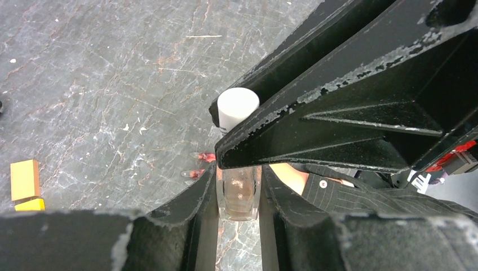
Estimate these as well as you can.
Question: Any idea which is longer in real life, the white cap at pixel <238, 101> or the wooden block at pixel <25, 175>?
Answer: The wooden block

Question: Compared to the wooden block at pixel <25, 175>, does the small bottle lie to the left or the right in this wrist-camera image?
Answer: Right

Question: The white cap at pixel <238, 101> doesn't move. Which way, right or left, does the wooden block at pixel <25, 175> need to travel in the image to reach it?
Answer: Right

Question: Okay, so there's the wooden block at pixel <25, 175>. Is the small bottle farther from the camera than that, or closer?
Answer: Closer

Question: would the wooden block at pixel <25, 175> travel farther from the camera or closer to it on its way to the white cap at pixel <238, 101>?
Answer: Closer

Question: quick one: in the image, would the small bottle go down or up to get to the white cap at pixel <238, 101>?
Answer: Up

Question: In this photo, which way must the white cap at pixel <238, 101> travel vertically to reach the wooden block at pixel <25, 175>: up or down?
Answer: Down

